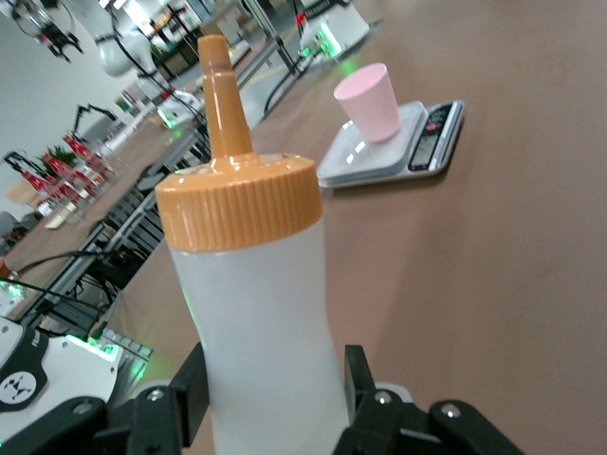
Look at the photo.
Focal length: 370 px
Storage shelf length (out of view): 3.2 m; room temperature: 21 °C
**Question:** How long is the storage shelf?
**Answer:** 3.2 m

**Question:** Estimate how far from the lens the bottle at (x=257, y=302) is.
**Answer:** approximately 4.1 inches

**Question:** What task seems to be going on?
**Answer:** The robot seems to be handling a squeeze bottle, perhaps to dispense its contents into the cup on the scale.

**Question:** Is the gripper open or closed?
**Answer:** The gripper is partly open, with its fingers on either side of the bottle.

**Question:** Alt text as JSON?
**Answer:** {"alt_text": "Wrist camera view of a squeeze bottle with an orange cap between black gripper fingers, with a pink cup on a scale on a brown table behind it."}

